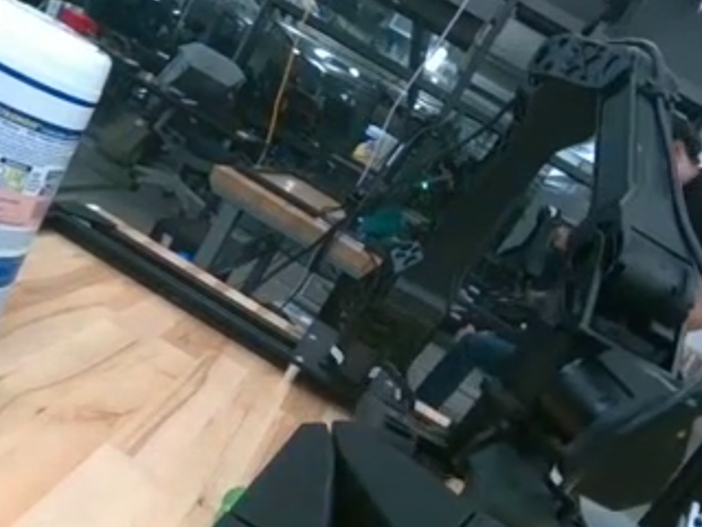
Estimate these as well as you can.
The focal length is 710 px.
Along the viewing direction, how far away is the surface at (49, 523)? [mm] Approximately 346 mm.
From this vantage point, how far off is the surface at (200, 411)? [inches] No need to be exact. I'd say 22 in.
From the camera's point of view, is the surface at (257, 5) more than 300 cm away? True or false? true
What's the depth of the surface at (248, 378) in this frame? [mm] Around 687 mm.
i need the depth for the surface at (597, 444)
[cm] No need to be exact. 40 cm from the camera.
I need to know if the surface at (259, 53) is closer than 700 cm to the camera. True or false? true
